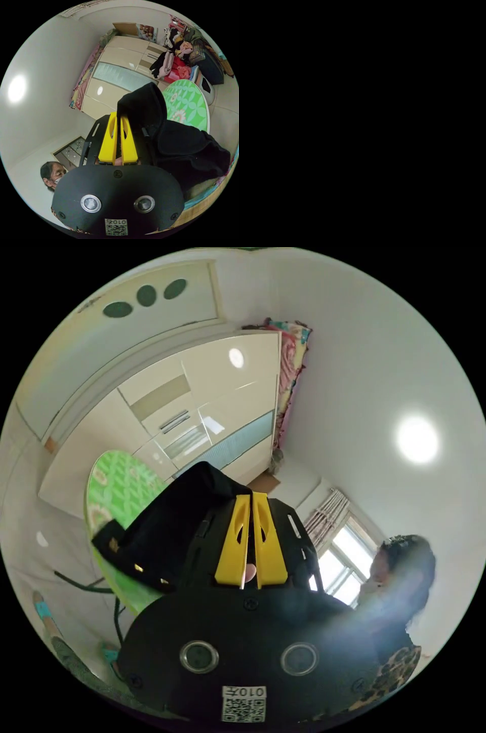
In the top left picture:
**Question:** Which object, the spot at pixel x=164, y=68 or the spot at pixel x=121, y=69, has more distance to the camera?
**Answer:** the spot at pixel x=121, y=69

**Question:** How far off is the cream wardrobe at x=117, y=74 from whoever took this picture? No need to be exact.
**Answer:** 4 feet

**Question:** how far away is the spot at pixel x=81, y=67 from the camera in this shot
No need to be exact.
**Answer:** 5 feet

